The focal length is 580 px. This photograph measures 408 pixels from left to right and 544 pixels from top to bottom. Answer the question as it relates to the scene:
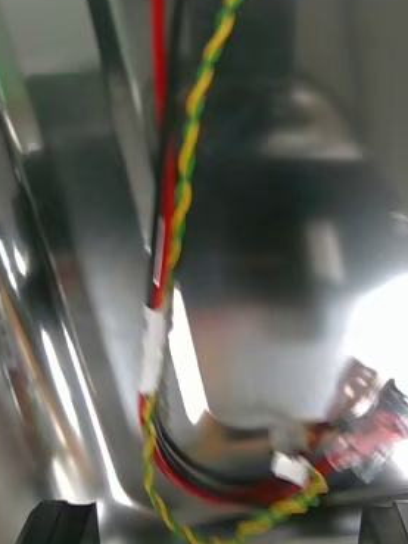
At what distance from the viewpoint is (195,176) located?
122 mm

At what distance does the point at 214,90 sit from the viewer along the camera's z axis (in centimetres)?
11.4

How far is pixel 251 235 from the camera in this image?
126 mm

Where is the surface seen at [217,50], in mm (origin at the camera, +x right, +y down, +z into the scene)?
(3, -43, 110)

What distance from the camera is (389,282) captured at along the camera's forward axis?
129mm

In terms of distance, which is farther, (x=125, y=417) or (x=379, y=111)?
(x=125, y=417)

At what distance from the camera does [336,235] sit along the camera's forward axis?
4.93 inches

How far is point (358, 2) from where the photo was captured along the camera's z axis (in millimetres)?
105

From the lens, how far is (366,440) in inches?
5.77

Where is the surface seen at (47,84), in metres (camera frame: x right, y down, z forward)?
(-0.031, -0.038, 0.116)

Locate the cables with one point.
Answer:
[187, 149]

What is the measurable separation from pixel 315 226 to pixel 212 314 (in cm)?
3.2

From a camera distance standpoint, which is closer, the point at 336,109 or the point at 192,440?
the point at 336,109

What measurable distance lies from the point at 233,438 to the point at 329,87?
0.089 metres

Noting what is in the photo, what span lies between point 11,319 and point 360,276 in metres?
0.079

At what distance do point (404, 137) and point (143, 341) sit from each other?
7.4cm

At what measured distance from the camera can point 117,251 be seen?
0.428 ft

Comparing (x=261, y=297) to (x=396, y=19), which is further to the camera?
(x=261, y=297)
